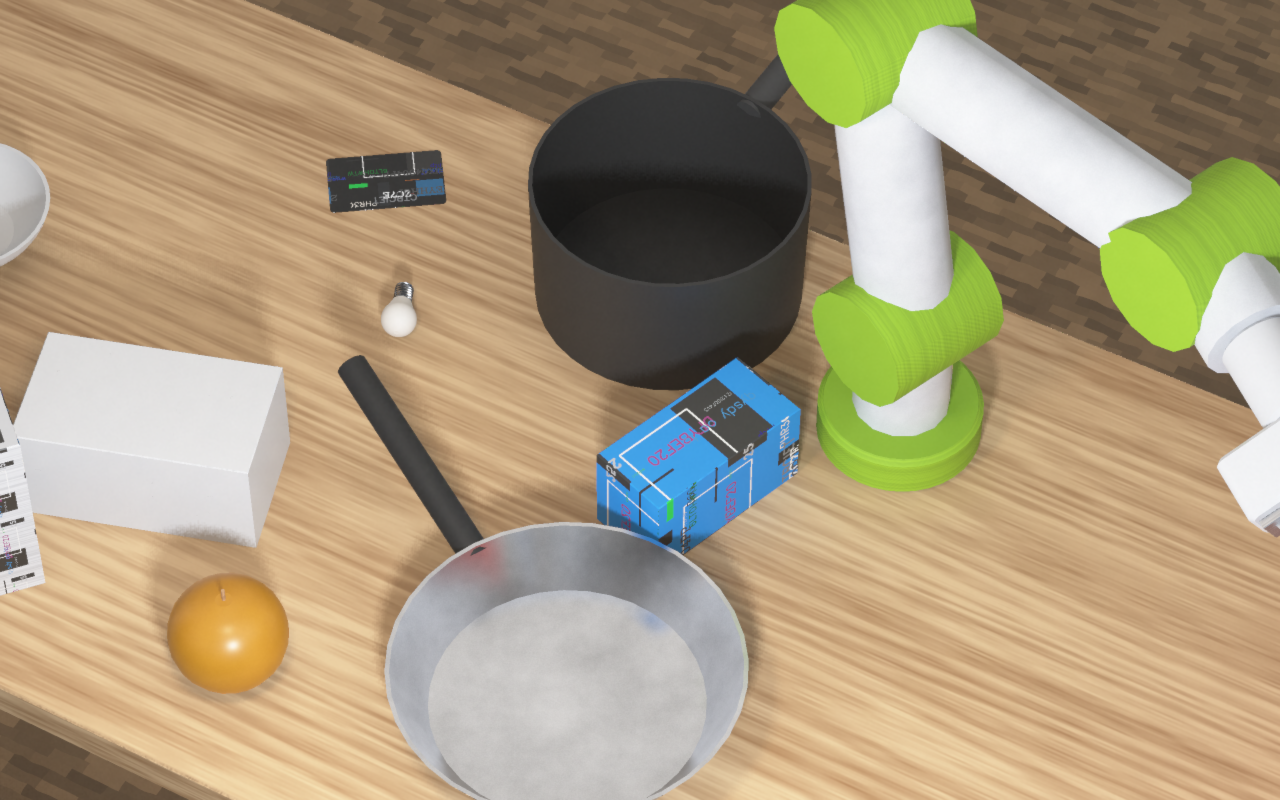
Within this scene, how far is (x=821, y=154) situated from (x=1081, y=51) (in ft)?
1.023

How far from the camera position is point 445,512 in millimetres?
2745

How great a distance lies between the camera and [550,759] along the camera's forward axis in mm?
2672

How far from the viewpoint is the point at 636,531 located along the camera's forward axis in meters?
2.765

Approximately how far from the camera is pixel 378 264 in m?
2.953

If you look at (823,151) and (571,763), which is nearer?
(571,763)

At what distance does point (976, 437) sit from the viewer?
2.822m

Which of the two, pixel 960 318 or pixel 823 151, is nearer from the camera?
pixel 960 318

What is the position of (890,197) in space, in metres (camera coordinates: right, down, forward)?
(0.164, -0.132, 2.650)

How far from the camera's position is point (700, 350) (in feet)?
9.338

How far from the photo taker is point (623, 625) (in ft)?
8.995

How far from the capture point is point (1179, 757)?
267.9 centimetres

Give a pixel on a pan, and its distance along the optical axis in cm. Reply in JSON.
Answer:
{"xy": [554, 649], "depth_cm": 272.9}

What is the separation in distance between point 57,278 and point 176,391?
0.221 m

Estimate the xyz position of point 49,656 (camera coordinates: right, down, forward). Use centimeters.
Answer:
(-39.8, 17.3, 272.9)

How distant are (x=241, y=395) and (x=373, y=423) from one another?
93 mm

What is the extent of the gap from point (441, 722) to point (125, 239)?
1.631 feet

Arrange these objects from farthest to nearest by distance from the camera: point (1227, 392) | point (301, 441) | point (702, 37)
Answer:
point (702, 37)
point (1227, 392)
point (301, 441)
